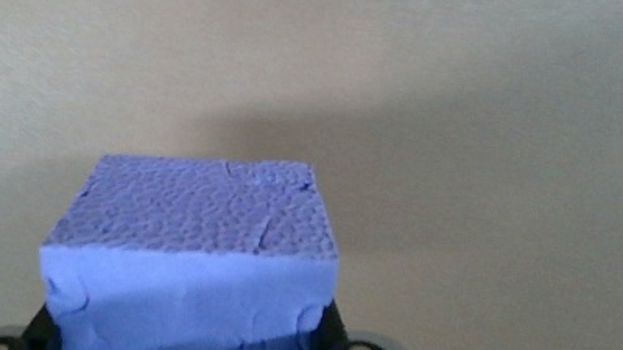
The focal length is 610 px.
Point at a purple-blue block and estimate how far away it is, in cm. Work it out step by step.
Pixel: (189, 269)
Opposite edges: (47, 305), (324, 305)
Size in the image = 324 − 47 = 277 px
Real size ≈ 5.7 cm
Distance from the camera = focal length × real size / size in the image = 610 × 5.7 / 277 = 12.6 cm
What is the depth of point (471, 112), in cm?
24.4
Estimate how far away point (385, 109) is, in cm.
24.4
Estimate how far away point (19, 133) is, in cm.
24.3
